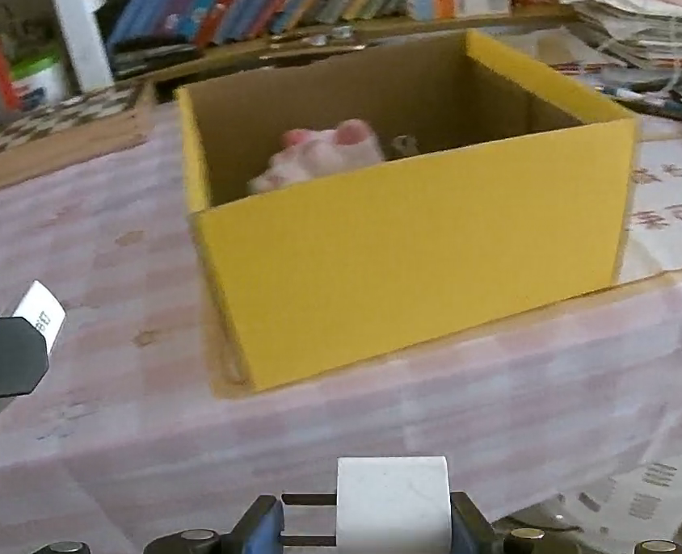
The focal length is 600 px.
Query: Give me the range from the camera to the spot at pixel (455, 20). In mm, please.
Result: about 816 mm
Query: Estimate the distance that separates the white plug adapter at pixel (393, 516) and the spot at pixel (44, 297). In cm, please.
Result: about 10.9 cm
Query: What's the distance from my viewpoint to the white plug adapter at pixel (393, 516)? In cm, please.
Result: about 12.0 cm
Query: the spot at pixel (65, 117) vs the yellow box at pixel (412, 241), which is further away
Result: the spot at pixel (65, 117)
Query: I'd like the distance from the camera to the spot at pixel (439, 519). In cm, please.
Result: about 11.9 cm
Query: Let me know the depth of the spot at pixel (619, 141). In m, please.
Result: about 0.298 m
